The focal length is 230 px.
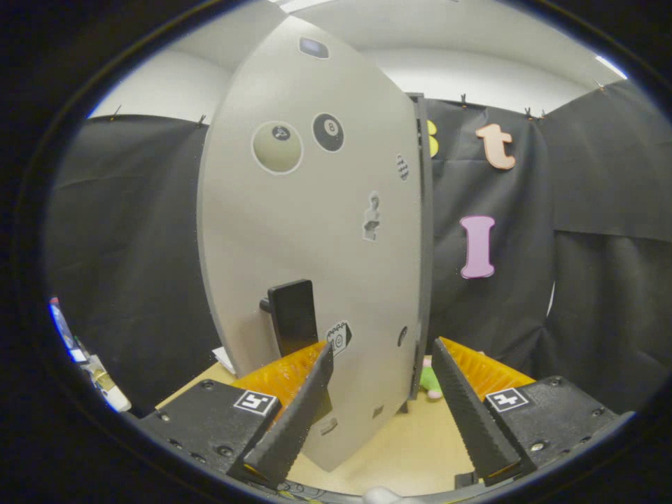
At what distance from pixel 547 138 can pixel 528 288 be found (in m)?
0.83

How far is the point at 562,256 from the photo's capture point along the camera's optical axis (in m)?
0.61

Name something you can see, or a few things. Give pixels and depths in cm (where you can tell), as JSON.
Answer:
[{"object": "white sheet", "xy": [223, 358], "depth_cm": 69.0}, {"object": "grey shoe cabinet door", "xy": [312, 231]}, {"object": "light wooden tabletop", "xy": [409, 448]}]

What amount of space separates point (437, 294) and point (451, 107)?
978mm

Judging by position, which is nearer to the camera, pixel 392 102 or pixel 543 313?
pixel 392 102

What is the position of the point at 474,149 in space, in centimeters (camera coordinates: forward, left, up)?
(74.0, -55.0, 50.7)

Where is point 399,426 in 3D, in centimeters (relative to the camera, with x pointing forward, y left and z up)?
(44.8, -15.1, -57.0)

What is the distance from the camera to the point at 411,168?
0.34m

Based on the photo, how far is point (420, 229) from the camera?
37.4cm

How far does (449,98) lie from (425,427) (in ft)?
4.86

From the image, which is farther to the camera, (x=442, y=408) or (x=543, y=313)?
(x=543, y=313)

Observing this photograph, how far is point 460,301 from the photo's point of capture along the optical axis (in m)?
0.82

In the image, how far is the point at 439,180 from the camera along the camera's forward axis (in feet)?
2.62

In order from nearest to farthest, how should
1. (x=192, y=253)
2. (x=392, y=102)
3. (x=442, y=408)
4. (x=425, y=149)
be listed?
(x=392, y=102) < (x=425, y=149) < (x=442, y=408) < (x=192, y=253)

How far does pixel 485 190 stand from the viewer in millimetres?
747

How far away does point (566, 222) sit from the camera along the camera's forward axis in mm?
562

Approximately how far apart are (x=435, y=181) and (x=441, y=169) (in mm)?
66

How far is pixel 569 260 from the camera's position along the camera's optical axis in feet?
1.85
